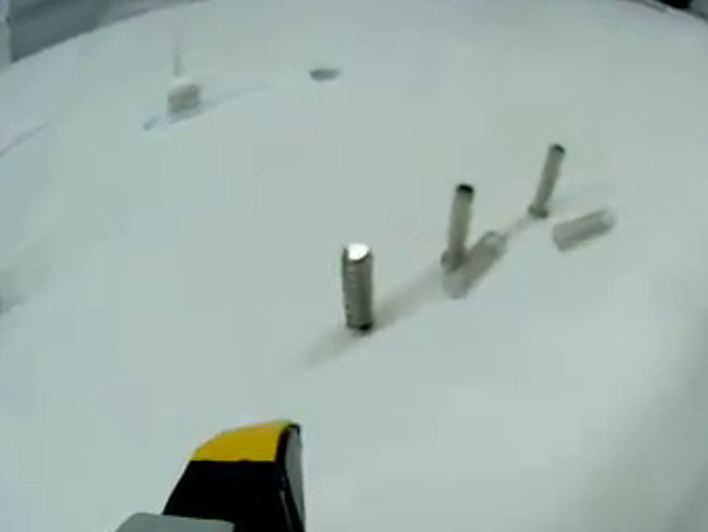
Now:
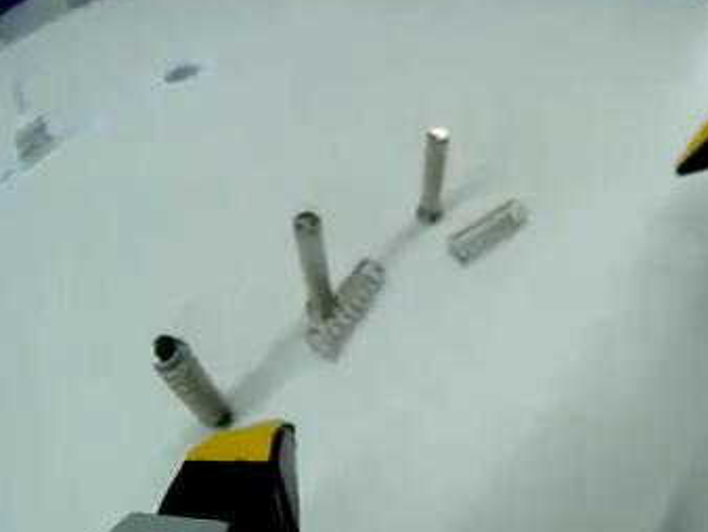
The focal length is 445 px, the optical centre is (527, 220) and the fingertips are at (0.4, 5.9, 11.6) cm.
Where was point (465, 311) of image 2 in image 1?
[561, 290]
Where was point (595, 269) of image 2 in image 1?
[665, 267]
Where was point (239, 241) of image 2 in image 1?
[385, 206]
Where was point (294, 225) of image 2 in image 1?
[456, 190]
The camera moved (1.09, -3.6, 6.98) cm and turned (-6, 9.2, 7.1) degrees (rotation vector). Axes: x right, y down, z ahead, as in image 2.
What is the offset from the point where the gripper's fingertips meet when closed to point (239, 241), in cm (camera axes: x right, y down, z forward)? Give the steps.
Match in image 1: (385, 206)
Lens distortion: large, but it has little effect on this depth
With the camera's turn undone = (385, 206) rotated by (6, -9.2, -7.1) degrees = (296, 180)
Shift in y = 180 - 241 = -61 px
Pixels from centre = 180 - 220 = -40 px
Depth = (focal length × move down - pixels from centre × move ahead) / shift = (445 × (-3.6) - (-40) × 6.98) / (-61) = (-1602 - (-279.2)) / (-61) = -1322.8 / (-61) = 21.7 cm
Right of the camera ≈ -16.5 cm
Down from the camera ≈ 1.2 cm
From the fingertips = (right, down, depth) - fingertips = (-16.5, 1.2, 21.7) - (0.4, 5.9, 11.6) = (-16.9, -4.7, 10.1) cm
Would closing now pinch that exact spot? no
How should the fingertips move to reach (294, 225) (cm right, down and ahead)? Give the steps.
Match in image 1: (456, 190)
Lens distortion: too large to triangulate
Estimated depth ≈ 15.7 cm
Right of the camera ≈ -9.1 cm
Down from the camera ≈ 0.2 cm
From the fingertips = (right, down, depth) - fingertips = (-9.1, 0.2, 15.7) - (0.4, 5.9, 11.6) = (-9.5, -5.7, 4.1) cm
Would closing now pinch that exact spot? no
